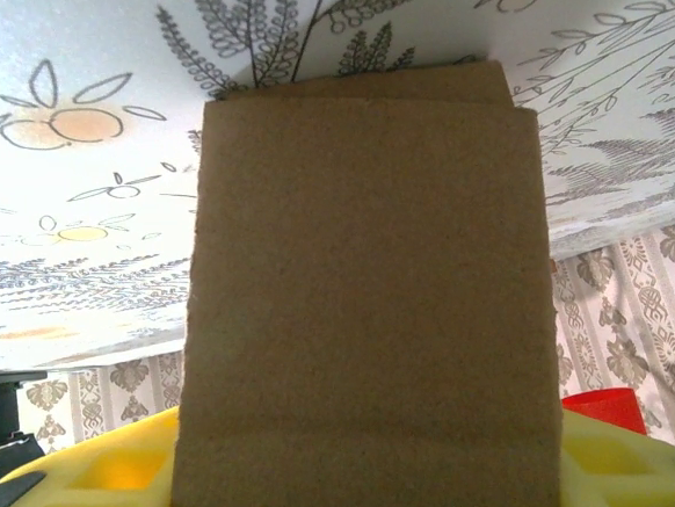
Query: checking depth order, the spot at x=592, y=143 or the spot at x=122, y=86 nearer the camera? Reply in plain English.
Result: The spot at x=122, y=86 is the nearer one.
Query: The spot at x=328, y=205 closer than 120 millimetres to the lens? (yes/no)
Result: Yes.
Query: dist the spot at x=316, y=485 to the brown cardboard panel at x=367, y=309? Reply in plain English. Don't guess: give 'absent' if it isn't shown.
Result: My estimate is 25 millimetres.
